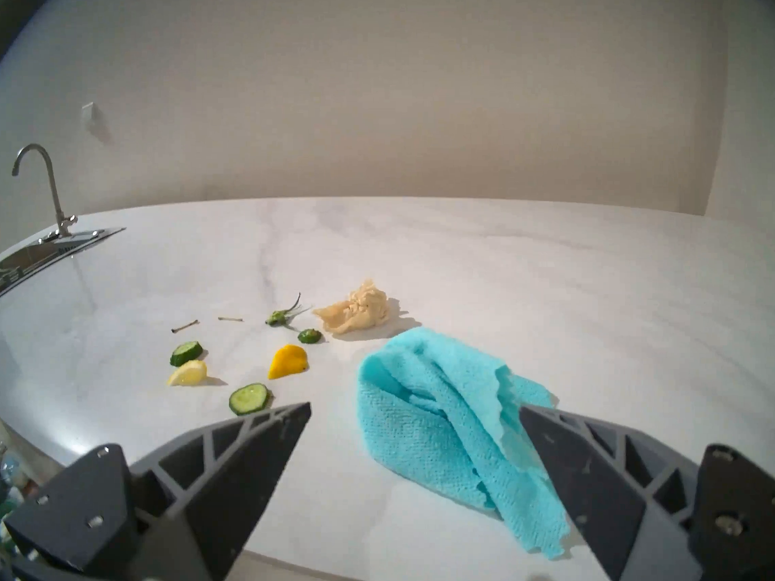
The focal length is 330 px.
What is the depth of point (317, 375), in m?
0.253
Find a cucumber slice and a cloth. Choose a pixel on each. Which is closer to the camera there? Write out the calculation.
Cucumber slice: at (250, 398), depth ≈ 22.6 cm
Cloth: at (437, 403), depth ≈ 18.6 cm
Compare the depths: 18.6 < 22.6
Answer: cloth
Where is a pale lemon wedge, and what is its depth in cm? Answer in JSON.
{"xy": [193, 372], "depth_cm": 24.0}
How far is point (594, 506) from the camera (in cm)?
7.2
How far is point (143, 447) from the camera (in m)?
0.186
